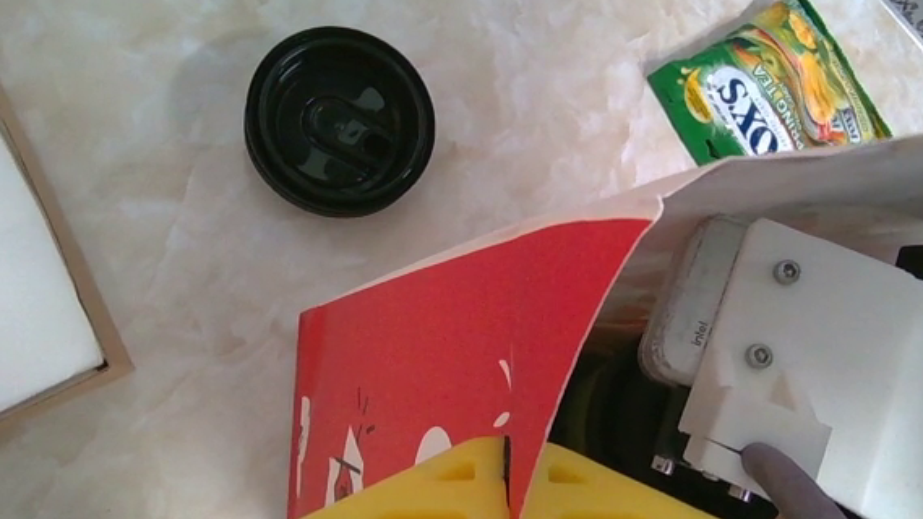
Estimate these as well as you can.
Does the distance from the fingertips to the green snack packet, in a straight line, come to at most 200mm? Reply YES or NO.

NO

From the camera's view, compared with the green snack packet, is the black lid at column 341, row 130 right or left?

Left

Is 410mm forward too short, in the sense that the gripper's fingertips would stop short of the black lid? Reply YES or NO.

NO

